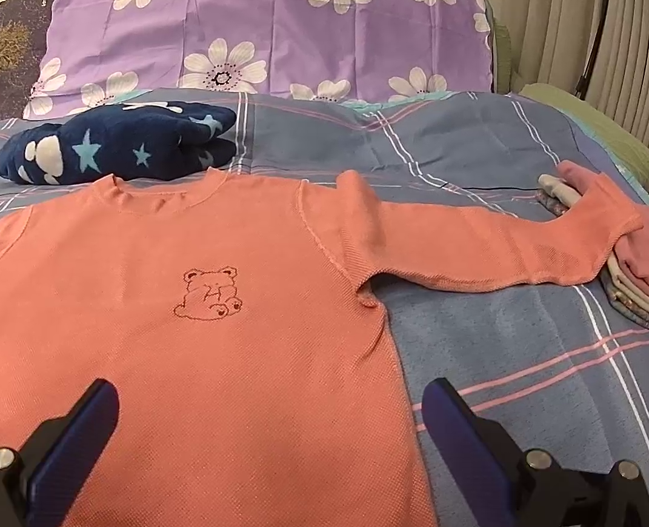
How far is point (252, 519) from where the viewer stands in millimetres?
149

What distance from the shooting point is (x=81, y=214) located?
1.040 ft

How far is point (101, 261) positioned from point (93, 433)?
0.788ft

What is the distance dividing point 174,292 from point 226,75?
0.863m

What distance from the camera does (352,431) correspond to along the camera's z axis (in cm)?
19.6

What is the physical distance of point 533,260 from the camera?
0.308m

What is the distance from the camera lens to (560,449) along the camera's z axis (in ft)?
0.648

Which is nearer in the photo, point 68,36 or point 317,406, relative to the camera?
point 317,406

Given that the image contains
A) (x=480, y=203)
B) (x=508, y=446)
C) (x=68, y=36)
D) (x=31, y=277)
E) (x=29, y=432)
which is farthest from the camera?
(x=68, y=36)

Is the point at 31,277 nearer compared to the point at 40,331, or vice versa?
the point at 40,331

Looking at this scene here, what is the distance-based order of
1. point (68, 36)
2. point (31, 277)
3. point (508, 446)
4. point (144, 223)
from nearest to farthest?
point (508, 446) → point (31, 277) → point (144, 223) → point (68, 36)

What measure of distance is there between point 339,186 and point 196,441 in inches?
10.58

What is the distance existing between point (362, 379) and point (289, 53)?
0.985 m

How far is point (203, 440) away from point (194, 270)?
0.146 meters

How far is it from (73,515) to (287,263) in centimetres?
23.9

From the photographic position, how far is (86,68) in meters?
0.815

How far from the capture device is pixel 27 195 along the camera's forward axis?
0.365m

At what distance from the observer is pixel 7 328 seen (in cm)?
20.5

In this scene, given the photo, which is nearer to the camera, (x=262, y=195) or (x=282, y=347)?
(x=282, y=347)

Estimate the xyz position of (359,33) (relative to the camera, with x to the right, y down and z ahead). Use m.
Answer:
(0.126, -0.690, 0.961)

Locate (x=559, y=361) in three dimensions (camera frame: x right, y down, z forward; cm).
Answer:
(19.0, 7.5, 24.7)

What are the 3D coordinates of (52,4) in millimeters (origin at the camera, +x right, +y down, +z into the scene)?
(-838, -870, 736)

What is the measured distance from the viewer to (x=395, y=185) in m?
0.447
